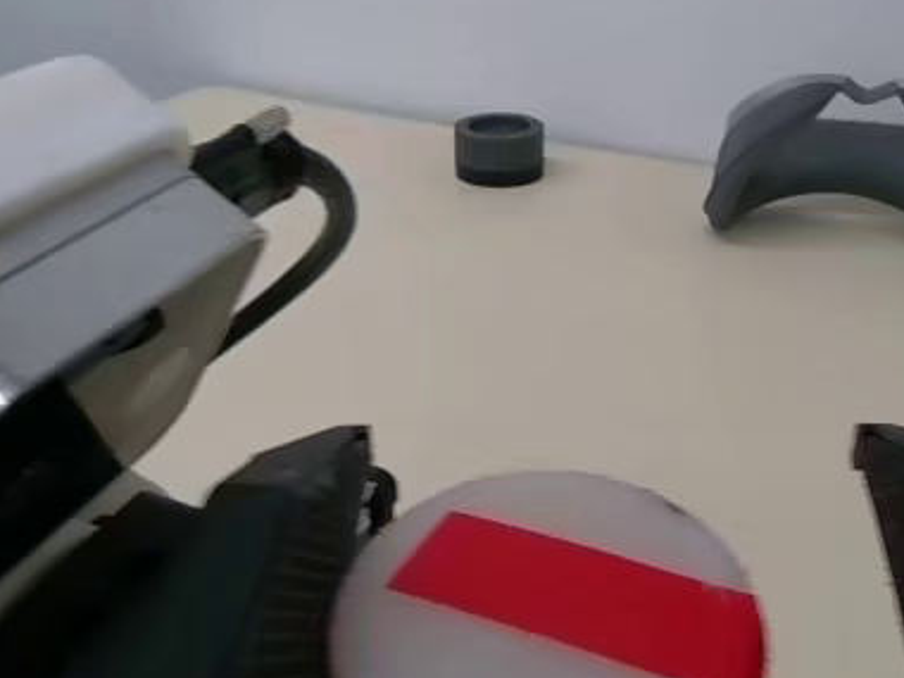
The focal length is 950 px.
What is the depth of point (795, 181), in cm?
54.8
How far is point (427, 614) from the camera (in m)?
0.084
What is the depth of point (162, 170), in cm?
9.7
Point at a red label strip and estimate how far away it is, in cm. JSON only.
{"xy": [660, 622], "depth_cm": 8.2}
